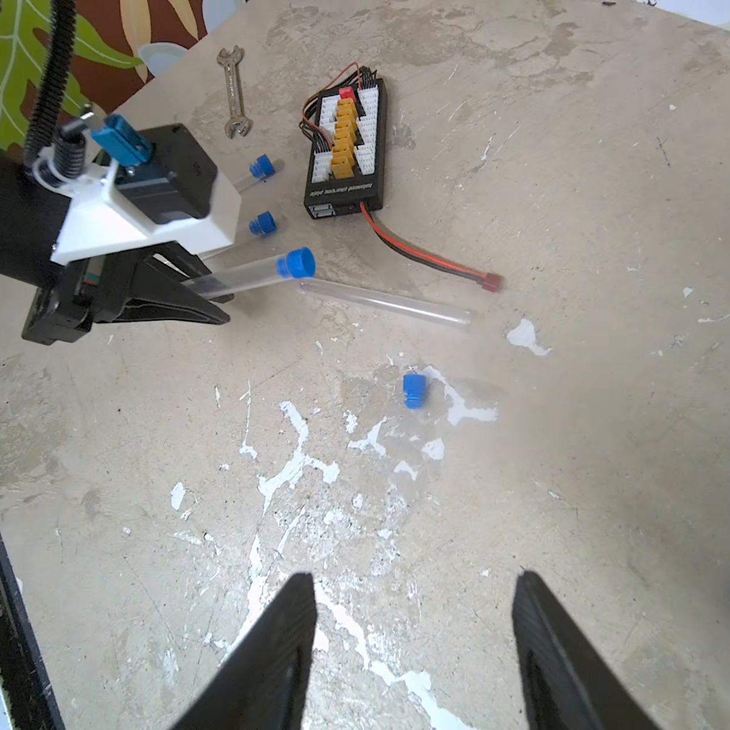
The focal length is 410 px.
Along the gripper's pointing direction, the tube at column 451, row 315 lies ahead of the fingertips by 0.23m.
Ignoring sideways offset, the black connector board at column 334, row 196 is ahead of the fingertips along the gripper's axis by 0.31m.
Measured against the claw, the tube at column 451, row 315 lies right.
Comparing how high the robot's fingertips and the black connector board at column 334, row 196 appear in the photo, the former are lower.
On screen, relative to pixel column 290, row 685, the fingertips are higher.
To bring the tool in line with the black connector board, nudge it left.
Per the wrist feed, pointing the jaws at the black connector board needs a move up.
